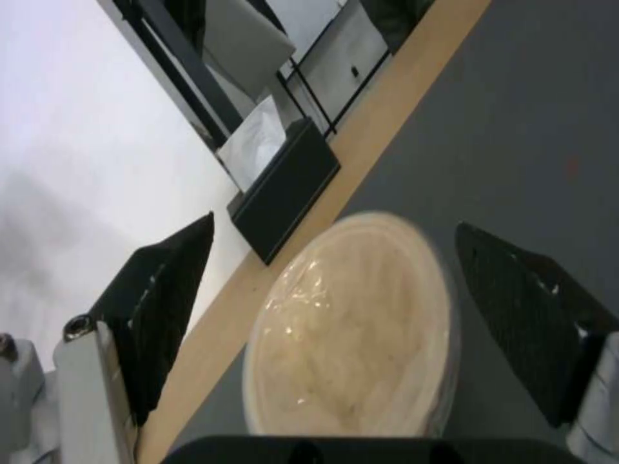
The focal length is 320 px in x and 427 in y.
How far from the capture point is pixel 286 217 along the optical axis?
0.557 metres

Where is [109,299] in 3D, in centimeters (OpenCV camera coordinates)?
(-5.1, 1.3, 8.0)

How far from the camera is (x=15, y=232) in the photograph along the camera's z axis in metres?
0.567

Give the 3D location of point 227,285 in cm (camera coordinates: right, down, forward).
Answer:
(-17.4, 8.2, 67.1)

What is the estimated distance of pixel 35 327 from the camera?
1.946 feet

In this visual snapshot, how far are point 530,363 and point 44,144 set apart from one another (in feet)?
2.426

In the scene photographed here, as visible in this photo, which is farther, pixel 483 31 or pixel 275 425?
pixel 483 31

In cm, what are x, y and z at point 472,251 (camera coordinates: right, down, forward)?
(5.9, 0.5, 11.3)

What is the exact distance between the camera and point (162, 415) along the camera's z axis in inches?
20.45

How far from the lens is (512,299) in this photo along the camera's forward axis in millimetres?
93

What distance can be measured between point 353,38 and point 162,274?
3192mm

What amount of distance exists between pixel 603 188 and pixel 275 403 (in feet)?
0.823

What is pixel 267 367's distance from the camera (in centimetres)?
25.0

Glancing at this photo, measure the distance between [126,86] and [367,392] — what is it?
0.617 meters

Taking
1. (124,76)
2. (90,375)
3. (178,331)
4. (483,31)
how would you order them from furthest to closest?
(124,76) > (483,31) > (178,331) > (90,375)

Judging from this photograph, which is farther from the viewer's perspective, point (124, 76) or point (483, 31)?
point (124, 76)

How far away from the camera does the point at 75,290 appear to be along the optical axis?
607 millimetres

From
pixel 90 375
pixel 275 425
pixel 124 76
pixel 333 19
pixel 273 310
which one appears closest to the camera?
pixel 90 375

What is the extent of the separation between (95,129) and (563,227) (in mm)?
703

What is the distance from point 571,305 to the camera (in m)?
0.075

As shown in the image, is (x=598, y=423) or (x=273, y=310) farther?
(x=273, y=310)

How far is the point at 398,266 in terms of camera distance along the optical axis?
0.718ft

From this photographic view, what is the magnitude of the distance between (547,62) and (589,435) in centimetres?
35.9
